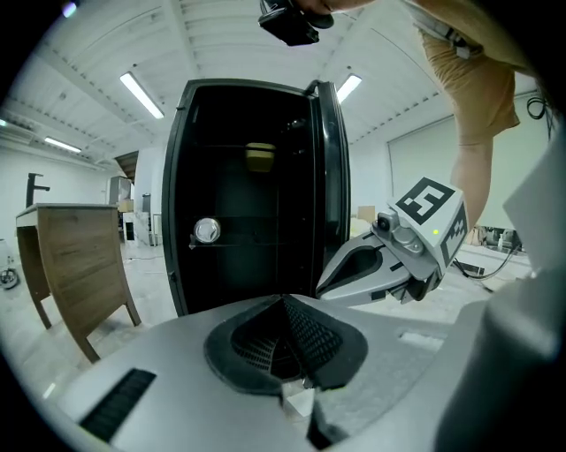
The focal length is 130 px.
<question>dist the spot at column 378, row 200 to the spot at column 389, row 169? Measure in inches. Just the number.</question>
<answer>34.4</answer>
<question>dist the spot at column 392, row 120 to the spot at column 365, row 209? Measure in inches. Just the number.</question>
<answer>98.8</answer>
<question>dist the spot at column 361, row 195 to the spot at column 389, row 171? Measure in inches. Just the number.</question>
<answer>42.5</answer>
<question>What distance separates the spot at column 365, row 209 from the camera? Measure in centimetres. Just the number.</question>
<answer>353.4</answer>
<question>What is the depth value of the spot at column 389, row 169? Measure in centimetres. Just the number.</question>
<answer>280.6</answer>
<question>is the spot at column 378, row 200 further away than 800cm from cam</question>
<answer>no</answer>
